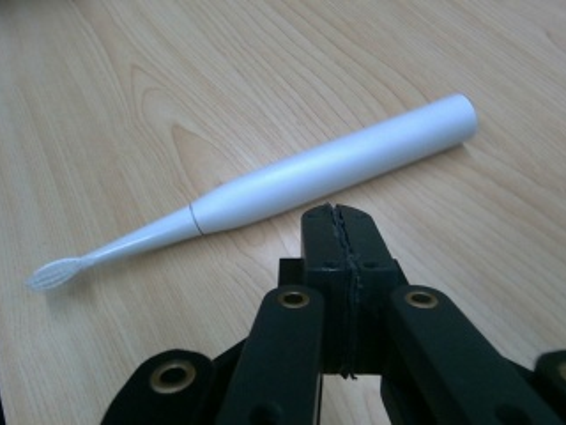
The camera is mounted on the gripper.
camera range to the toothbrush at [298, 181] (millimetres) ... 186
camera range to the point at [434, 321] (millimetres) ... 63
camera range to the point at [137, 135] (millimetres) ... 241
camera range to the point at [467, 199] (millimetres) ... 188
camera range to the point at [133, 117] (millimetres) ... 249
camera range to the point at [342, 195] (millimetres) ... 199
